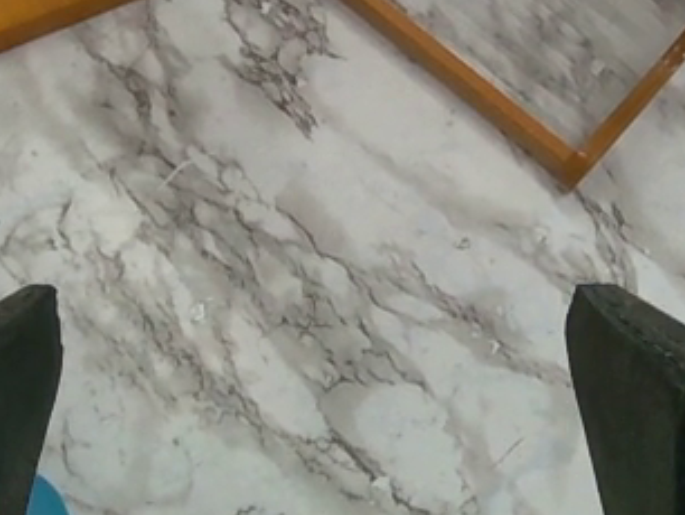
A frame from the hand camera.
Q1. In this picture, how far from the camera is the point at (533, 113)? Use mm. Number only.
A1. 513

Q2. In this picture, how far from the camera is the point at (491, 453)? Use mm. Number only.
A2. 439

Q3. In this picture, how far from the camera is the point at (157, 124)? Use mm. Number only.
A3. 484

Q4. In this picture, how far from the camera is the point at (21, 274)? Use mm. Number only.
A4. 446

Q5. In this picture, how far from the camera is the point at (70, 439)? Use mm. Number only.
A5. 420

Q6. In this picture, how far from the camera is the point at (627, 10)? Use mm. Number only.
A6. 548

